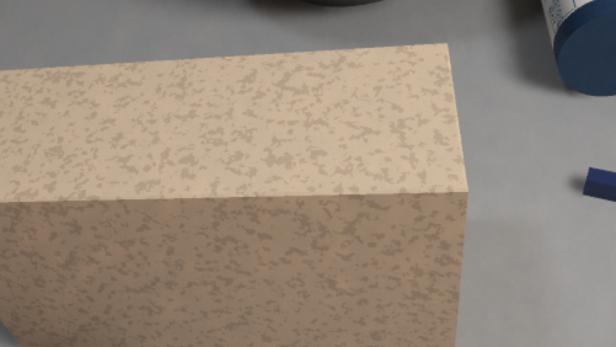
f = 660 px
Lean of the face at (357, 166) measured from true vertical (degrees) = 90
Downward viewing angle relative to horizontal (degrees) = 45
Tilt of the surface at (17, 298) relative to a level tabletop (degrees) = 90
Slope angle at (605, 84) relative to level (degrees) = 90
